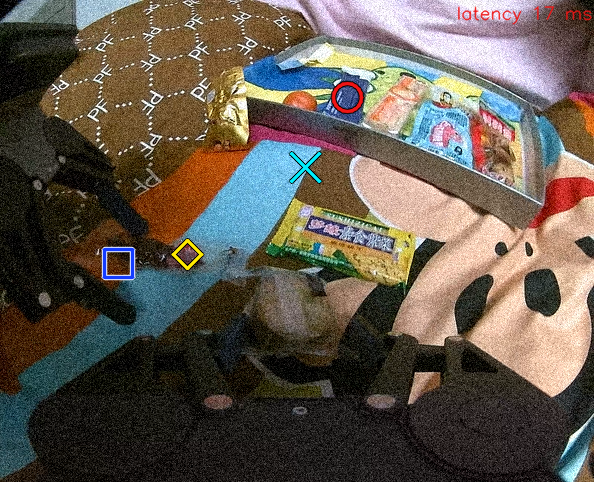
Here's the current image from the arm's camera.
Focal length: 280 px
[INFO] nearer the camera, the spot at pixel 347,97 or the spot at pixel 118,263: spot at pixel 118,263
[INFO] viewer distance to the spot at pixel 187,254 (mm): 195
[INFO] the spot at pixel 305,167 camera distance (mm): 239
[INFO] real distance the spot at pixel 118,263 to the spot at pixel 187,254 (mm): 60
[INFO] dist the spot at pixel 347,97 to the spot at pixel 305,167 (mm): 117
